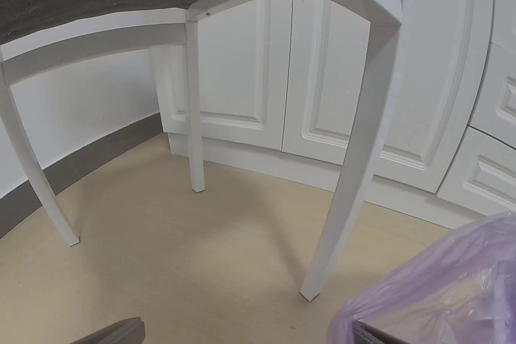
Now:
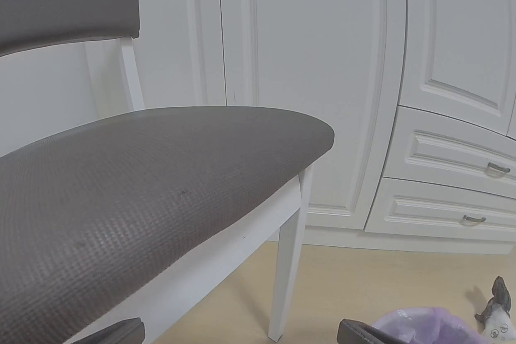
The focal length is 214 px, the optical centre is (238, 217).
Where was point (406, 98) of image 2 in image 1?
[498, 37]
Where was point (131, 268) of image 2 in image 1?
moved
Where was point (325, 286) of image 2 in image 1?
[383, 250]
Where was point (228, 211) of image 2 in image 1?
moved
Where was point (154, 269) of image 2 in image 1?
moved
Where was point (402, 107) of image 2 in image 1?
[494, 45]
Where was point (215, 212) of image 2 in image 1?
moved
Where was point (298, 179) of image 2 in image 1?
out of view
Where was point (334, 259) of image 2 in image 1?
[395, 224]
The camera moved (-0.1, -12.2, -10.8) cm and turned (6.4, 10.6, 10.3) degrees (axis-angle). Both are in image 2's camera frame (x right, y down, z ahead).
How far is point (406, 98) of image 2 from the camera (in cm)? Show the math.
Match in image 1: (498, 37)
Lens distortion: too large to triangulate
Estimated depth ≈ 36.8 cm
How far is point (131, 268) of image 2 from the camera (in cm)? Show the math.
Match in image 1: it moved, so can't triangulate
Estimated depth ≈ 6.1 cm
